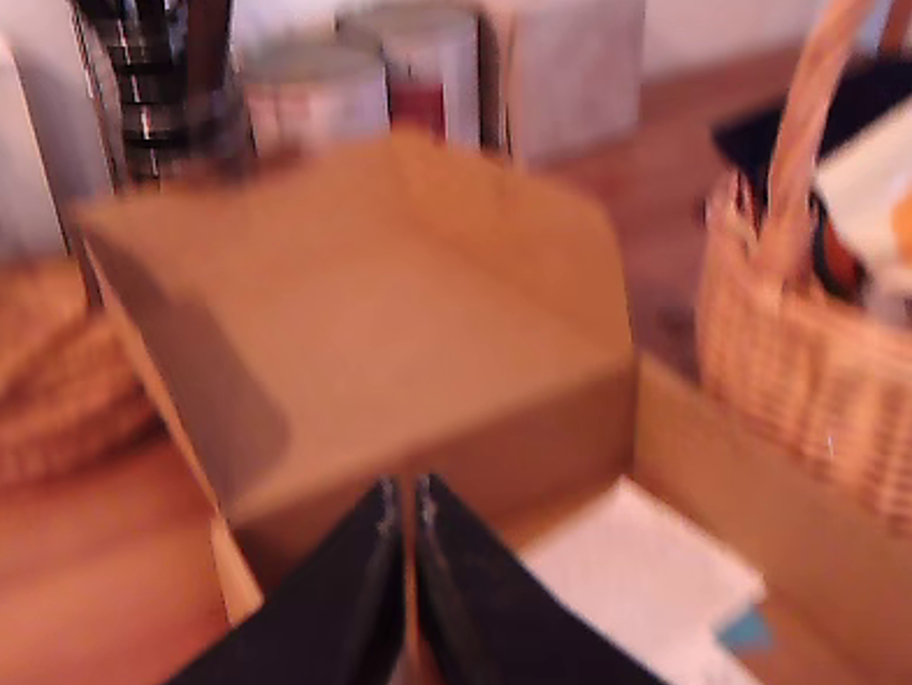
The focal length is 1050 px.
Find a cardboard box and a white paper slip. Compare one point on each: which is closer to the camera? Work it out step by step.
Cardboard box: pixel (397, 305), depth ≈ 51.1 cm
White paper slip: pixel (625, 565), depth ≈ 43.2 cm
Comparison: 43.2 < 51.1
Closer to the camera: white paper slip
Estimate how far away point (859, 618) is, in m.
0.381
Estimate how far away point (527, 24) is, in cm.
71.8
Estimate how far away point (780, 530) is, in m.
0.407
